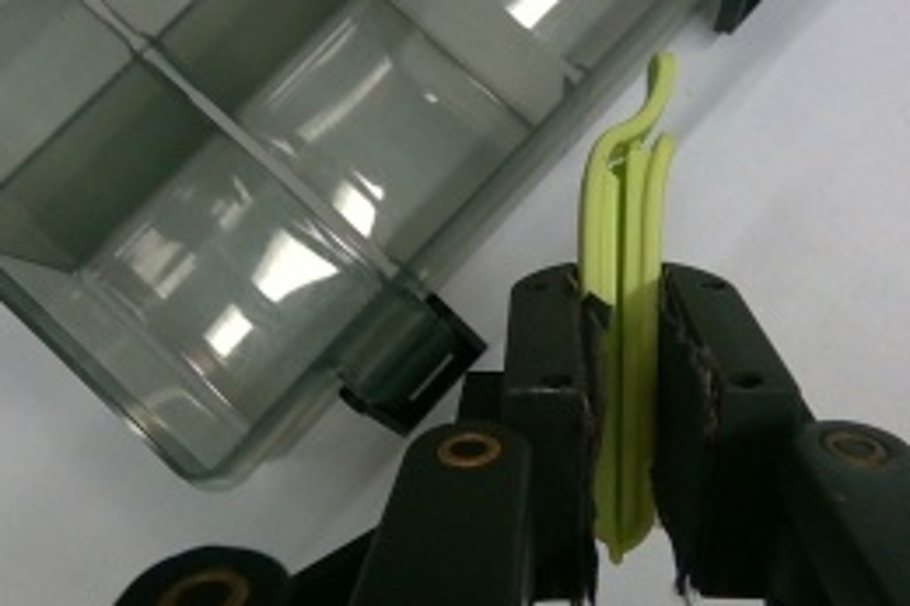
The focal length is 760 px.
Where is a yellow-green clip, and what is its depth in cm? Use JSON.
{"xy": [624, 180], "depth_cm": 8.7}
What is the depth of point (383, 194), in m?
0.175
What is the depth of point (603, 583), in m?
0.168
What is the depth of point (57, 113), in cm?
17.6
